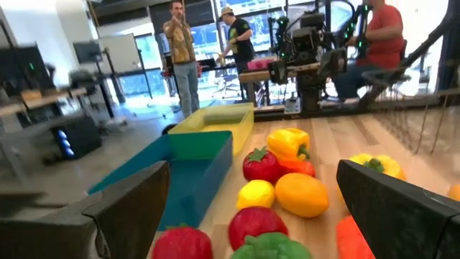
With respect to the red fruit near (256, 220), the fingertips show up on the left side of the frame.
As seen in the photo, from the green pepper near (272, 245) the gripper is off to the left.
